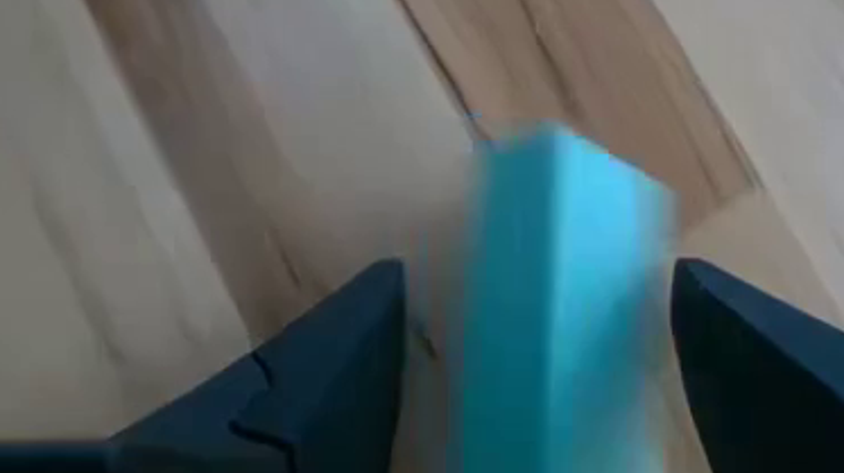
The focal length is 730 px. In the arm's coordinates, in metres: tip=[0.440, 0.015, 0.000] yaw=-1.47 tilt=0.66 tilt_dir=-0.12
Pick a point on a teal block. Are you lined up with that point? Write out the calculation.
Teal block: at (557, 320)
Going straight down, the gripper lands at: (549, 291)
Error right in the picture ≈ -0.001 m
Error up in the picture ≈ -0.005 m
Picture right, in the arm's axes = (cos(yaw), sin(yaw)) = (cos(-1.47), sin(-1.47)) = (0.101, -0.995)
Picture up, in the arm's axes = (-sin(yaw), cos(yaw)) = (0.995, 0.101)
Move = error right × picture right + error up × picture up = -0.001 × (0.101, -0.995) + (-0.005) × (0.995, 0.101) = (-0.005, 0.000) m
Target = tip + move = (0.440, 0.015) + (-0.005, 0.000) = (0.435, 0.015) m
Length of the move = √((-0.005)² + 0.000²) = 0.005 m
Lined up (within 0.02 m)? 0.005 < 0.02, so yes
